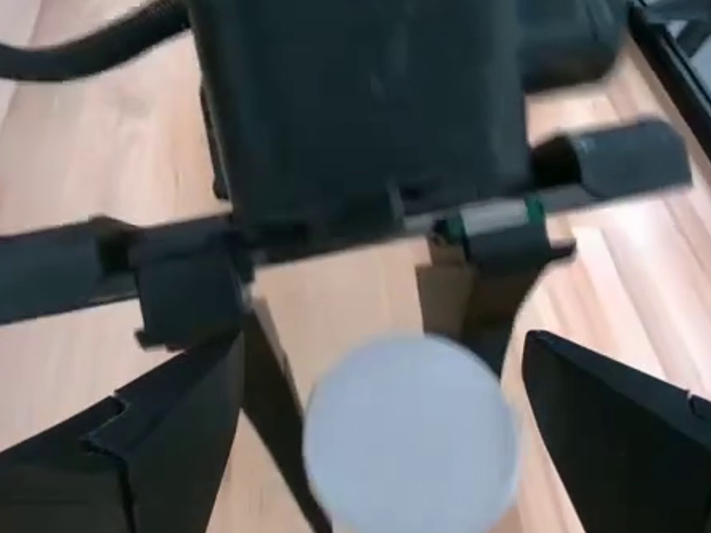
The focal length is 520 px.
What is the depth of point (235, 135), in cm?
7.7
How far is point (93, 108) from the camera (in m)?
0.35
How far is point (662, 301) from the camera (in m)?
0.34
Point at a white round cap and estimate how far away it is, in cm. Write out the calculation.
Pixel: (411, 443)
Edge pixels: (304, 439), (517, 439)
Span in the image = 517 - 304 = 213 px
Physical span ≈ 4.7 cm
Depth = focal length · physical span / span in the image = 520 · 4.7 / 213 = 11.5 cm
